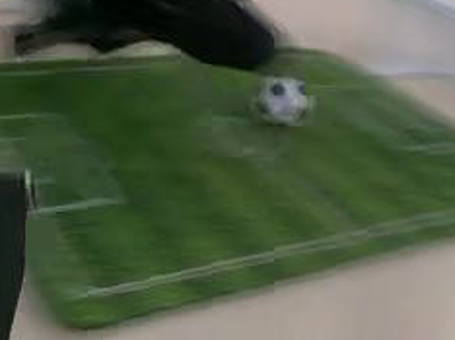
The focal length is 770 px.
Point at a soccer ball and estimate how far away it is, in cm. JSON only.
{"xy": [284, 103], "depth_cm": 35.7}
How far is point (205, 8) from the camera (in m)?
0.328
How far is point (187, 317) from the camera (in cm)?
22.3
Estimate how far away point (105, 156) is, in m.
0.302
